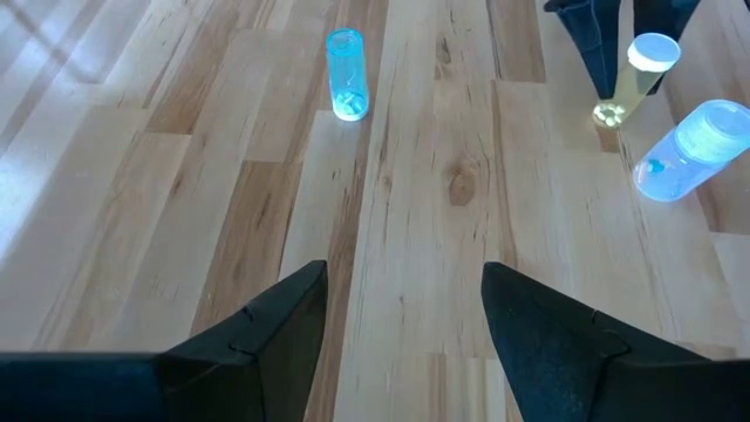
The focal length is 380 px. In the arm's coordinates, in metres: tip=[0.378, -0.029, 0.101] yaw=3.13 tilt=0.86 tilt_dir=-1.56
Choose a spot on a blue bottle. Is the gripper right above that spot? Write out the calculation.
Blue bottle: at (696, 150)
Spot straight below the gripper: (402, 348)
Gap right in the picture ~ 0.162 m
Gap up in the picture ~ 0.092 m
Picture right, in the arm's axes = (cos(yaw), sin(yaw)) = (cos(3.13), sin(3.13)) = (-1.000, 0.012)
Picture up, in the arm's axes = (-sin(yaw), cos(yaw)) = (-0.012, -1.000)
Move = gap right * picture right + gap up * picture up = 0.162 * (-1.000, 0.012) + 0.092 * (-0.012, -1.000) = (-0.163, -0.090) m
Goal = tip + move = (0.378, -0.029) + (-0.163, -0.090) = (0.215, -0.119) m
Length of the move = sqrt((-0.163)**2 + (-0.090)**2) = 0.186 m
Lined up (within 0.02 m)? 0.186 >= 0.02, so no
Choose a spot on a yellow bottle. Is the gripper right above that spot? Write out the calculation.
Yellow bottle: at (654, 52)
Spot straight below the gripper: (402, 348)
Gap right in the picture ~ 0.154 m
Gap up in the picture ~ 0.156 m
Picture right, in the arm's axes = (cos(yaw), sin(yaw)) = (cos(3.13), sin(3.13)) = (-1.000, 0.012)
Picture up, in the arm's axes = (-sin(yaw), cos(yaw)) = (-0.012, -1.000)
Move = gap right * picture right + gap up * picture up = 0.154 * (-1.000, 0.012) + 0.156 * (-0.012, -1.000) = (-0.156, -0.154) m
Goal = tip + move = (0.378, -0.029) + (-0.156, -0.154) = (0.222, -0.183) m
Length of the move = sqrt((-0.156)**2 + (-0.154)**2) = 0.219 m
Lined up (within 0.02 m)? 0.219 >= 0.02, so no
